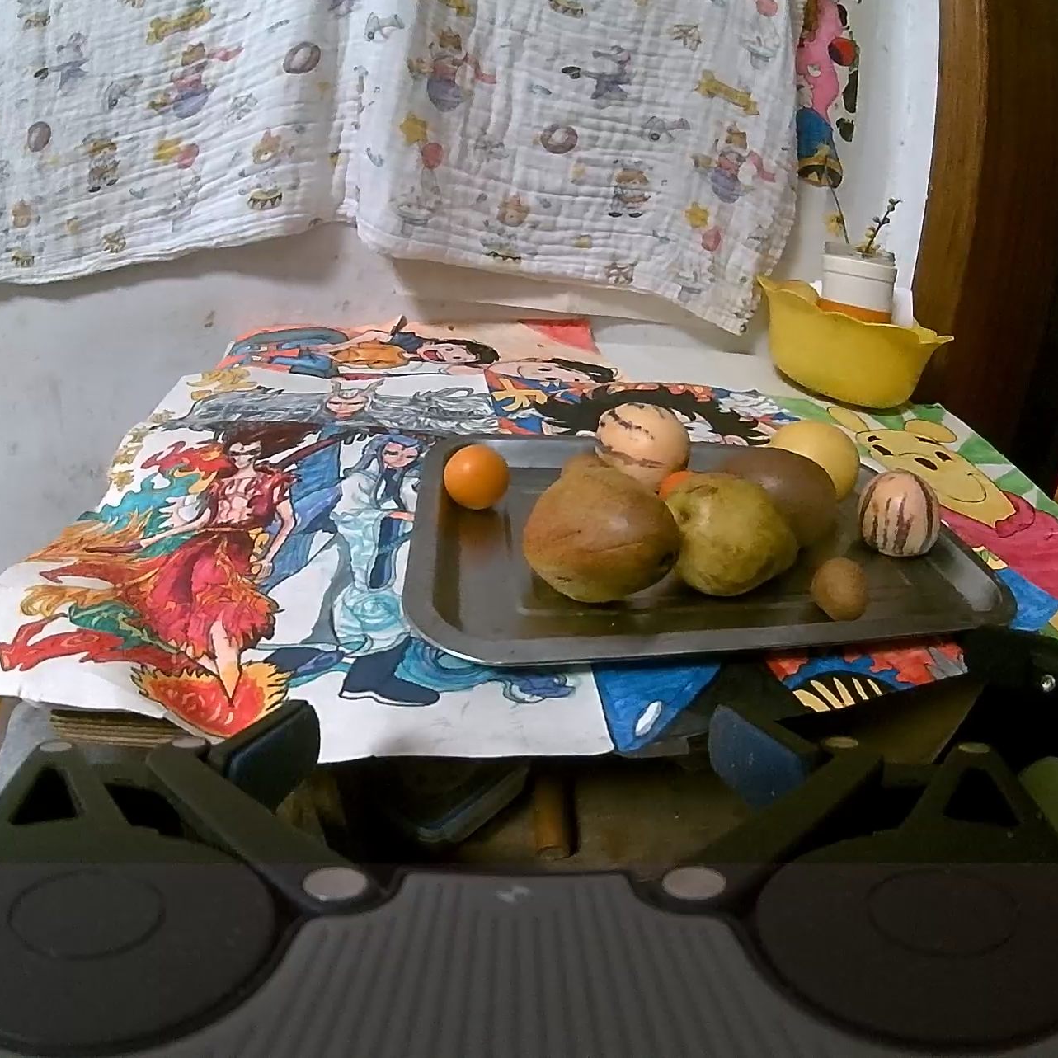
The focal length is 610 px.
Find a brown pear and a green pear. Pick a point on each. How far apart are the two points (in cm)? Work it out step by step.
Brown pear: at (596, 543), depth ≈ 22.2 cm
Green pear: at (732, 535), depth ≈ 23.3 cm
Gap across the image ≈ 5.7 cm
Depth gap = 23.3 − 22.2 = 1.1 cm
Distance = √(gap across the image² + depth gap²) = √(5.7² + 1.1²) = 5.8 cm
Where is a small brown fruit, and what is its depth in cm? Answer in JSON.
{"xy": [839, 589], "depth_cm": 23.7}
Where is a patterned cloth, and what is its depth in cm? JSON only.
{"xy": [361, 127], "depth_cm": 43.4}
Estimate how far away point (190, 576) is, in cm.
25.3
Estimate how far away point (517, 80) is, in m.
0.452
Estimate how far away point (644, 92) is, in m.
0.472
